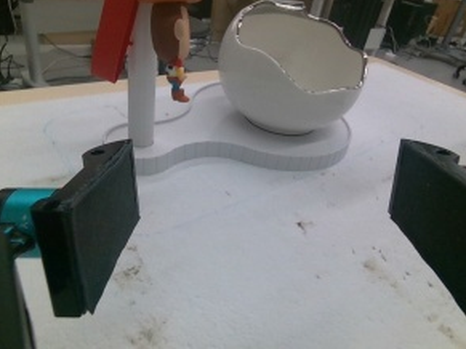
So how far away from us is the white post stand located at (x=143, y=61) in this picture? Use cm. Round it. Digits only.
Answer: 24
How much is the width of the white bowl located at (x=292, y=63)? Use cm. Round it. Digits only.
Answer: 12
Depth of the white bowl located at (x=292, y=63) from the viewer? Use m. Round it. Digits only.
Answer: 0.37
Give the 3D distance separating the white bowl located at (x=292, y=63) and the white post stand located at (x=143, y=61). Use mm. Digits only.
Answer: 183
